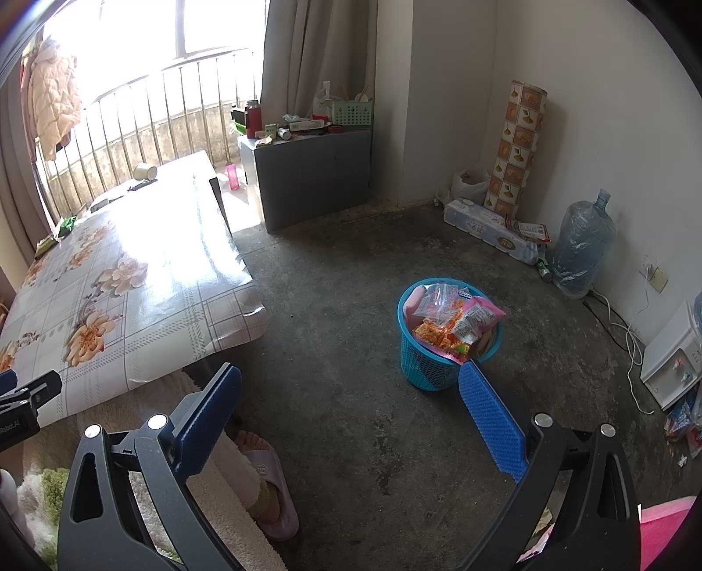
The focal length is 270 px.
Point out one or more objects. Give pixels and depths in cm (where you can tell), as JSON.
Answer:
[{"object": "grey cabinet", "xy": [314, 176], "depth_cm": 111.3}, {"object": "blue mesh trash basket", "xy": [432, 374]}, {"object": "water jug", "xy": [582, 246]}]

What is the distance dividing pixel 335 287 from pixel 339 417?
0.459 m

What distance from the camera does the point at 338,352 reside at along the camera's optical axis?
0.756 metres

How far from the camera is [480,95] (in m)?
1.064

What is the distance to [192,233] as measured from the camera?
33.5 cm

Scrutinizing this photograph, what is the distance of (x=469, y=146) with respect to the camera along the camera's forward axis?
1.276 meters

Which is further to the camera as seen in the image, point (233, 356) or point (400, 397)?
point (233, 356)

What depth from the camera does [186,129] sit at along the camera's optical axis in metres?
1.621

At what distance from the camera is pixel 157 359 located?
0.193 meters

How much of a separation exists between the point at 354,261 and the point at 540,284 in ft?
2.688

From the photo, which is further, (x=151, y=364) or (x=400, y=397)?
(x=400, y=397)

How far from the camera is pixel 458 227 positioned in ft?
4.024

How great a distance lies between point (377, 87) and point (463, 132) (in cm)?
52.0

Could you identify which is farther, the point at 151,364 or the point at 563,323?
the point at 563,323

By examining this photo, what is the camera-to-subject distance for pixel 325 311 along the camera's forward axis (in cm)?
86.2

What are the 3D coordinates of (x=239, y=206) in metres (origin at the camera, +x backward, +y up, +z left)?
(-1.395, 0.477, 0.622)

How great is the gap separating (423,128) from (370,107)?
0.884ft

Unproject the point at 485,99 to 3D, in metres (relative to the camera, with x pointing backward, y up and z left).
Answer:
(-1.090, 1.075, -0.763)
